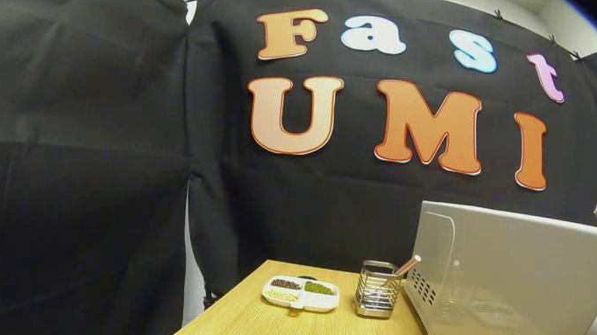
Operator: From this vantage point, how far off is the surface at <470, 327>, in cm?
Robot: 25
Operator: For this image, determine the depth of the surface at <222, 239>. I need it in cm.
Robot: 98
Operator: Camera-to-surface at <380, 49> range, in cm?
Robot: 94
